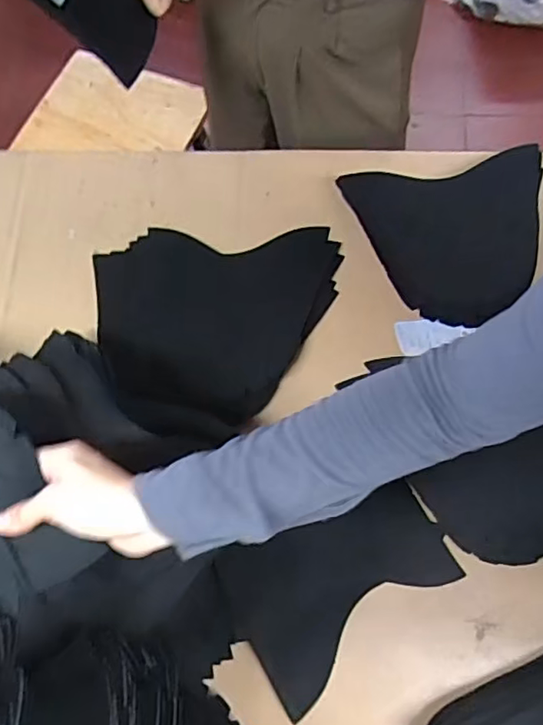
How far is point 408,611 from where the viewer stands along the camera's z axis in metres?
0.593

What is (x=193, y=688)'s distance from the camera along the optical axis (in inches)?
22.34

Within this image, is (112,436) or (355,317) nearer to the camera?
(112,436)

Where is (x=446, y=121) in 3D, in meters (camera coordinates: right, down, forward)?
(0.514, -0.692, 1.722)

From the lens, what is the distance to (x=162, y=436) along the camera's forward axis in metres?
0.528

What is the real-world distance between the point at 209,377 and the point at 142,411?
133 mm

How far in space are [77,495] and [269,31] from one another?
555 mm

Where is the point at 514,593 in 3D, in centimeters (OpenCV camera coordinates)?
(26.1, 24.8, 58.6)

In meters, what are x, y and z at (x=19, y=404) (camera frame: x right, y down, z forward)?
(-0.214, 0.038, 0.518)

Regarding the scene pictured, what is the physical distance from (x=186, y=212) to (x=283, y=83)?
19.9 cm

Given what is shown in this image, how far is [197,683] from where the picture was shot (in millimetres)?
569

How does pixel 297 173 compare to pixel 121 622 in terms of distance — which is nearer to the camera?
pixel 121 622

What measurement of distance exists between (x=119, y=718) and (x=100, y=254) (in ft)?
1.874

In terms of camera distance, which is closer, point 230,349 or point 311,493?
point 311,493

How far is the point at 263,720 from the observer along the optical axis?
1.835 feet

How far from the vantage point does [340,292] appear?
732mm

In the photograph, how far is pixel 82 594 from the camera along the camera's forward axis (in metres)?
0.447

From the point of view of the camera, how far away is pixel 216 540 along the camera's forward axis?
0.416 meters

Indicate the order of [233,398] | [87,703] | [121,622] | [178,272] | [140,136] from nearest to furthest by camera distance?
[87,703]
[121,622]
[233,398]
[178,272]
[140,136]

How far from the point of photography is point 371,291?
73.5cm

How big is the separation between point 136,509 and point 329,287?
1.379 ft

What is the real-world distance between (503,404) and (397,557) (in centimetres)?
31.0

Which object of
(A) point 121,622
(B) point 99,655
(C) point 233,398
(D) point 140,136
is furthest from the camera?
(D) point 140,136
